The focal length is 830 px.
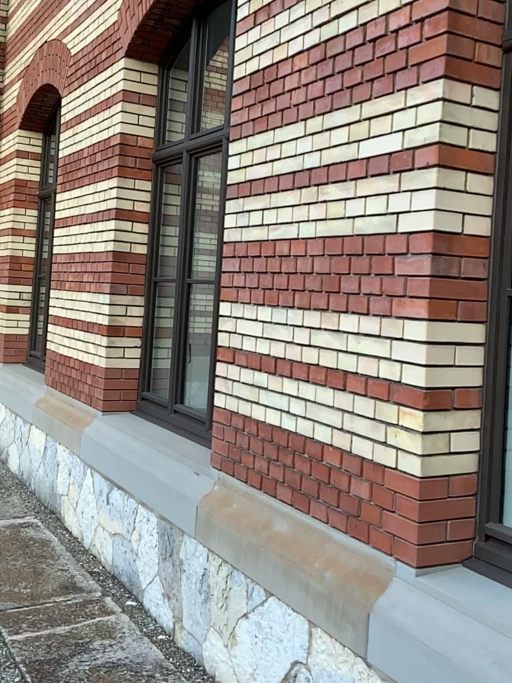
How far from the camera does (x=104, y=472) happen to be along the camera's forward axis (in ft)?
16.2

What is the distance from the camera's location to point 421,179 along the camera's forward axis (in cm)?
264

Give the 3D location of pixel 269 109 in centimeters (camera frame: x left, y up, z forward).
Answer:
(-6, 101, 355)

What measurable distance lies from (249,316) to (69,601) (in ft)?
6.07

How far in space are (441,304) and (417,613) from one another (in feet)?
3.08

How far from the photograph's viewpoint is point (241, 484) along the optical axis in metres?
3.76

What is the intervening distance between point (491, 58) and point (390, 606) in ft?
5.77

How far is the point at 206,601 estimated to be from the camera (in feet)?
12.5

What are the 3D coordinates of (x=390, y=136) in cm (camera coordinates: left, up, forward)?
(-46, 70, 277)

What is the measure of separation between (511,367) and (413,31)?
1202 millimetres

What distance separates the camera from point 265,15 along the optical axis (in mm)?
3612

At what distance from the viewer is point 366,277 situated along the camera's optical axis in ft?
9.50

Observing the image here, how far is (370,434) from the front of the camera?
9.42 ft

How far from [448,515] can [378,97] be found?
56.2 inches

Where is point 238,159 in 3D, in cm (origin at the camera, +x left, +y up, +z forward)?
(8, 83, 375)

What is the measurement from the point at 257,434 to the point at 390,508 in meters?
0.97

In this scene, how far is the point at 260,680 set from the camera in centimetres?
331

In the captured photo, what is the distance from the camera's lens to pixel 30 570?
4.72 m
